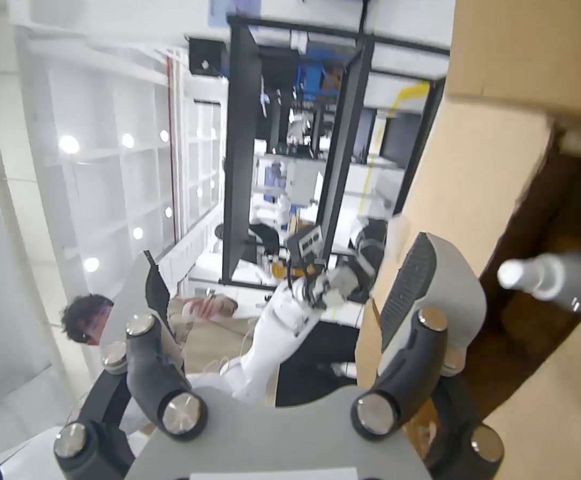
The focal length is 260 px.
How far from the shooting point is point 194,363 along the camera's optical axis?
0.800 metres

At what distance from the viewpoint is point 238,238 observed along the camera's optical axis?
913 mm

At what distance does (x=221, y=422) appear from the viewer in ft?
0.195

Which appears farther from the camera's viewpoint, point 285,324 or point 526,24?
point 285,324

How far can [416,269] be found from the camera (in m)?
0.090

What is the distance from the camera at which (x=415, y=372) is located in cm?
6.5

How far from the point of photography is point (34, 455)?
35.4cm

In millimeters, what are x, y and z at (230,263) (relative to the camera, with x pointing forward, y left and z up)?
(837, 195, -85)

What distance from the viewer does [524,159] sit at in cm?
12.1

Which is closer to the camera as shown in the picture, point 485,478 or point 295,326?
point 485,478

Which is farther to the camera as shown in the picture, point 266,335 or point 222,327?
point 222,327

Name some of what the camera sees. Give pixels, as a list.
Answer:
- bottle (547, 277)

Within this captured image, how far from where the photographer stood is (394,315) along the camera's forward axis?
0.087 meters

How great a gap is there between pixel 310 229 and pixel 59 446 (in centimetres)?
42.1

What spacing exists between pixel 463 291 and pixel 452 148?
0.149 meters

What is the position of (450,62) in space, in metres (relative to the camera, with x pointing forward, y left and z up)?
(0.169, -0.114, 0.125)

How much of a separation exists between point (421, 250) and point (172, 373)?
0.087 metres

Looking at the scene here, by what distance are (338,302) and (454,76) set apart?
0.330 metres
